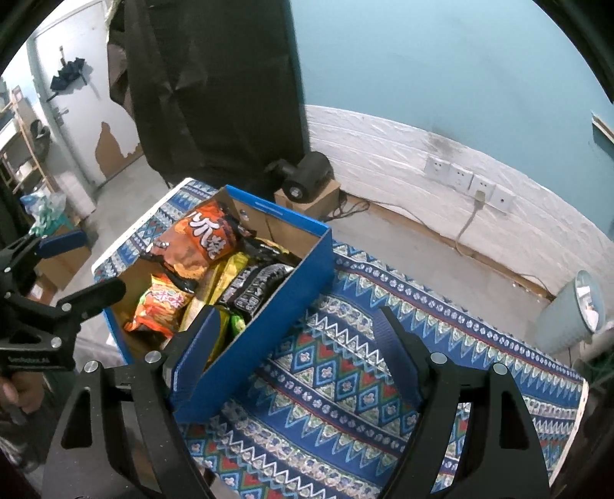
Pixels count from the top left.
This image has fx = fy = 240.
distance camera the surface at (x=323, y=406)
(a) 53 cm
(b) 229 cm
(c) 110 cm
(d) 25 cm
-> d
Which of the cloth @ (x=345, y=365) and the surface at (x=429, y=125) is the camera farther from?
(a) the surface at (x=429, y=125)
(b) the cloth @ (x=345, y=365)
-> a
Can you tell how far the surface at (x=458, y=155) is from the camera?
(a) 58 cm
(b) 14 cm
(c) 29 cm
(d) 7 cm
-> a
distance from the cloth @ (x=345, y=365) to the surface at (x=337, y=122)?
(a) 82 cm
(b) 13 cm
(c) 24 cm
(d) 45 cm
-> a
which one closer to camera, the surface at (x=230, y=195) or the surface at (x=291, y=86)?
(a) the surface at (x=230, y=195)
(b) the surface at (x=291, y=86)
-> a
What's the z-distance of the surface at (x=337, y=122) from the camera?
(a) 80 cm
(b) 159 cm
-> a
I want to know how far the surface at (x=456, y=271) is from the camera.
(a) 17 cm
(b) 157 cm
(c) 35 cm
(d) 74 cm
-> d
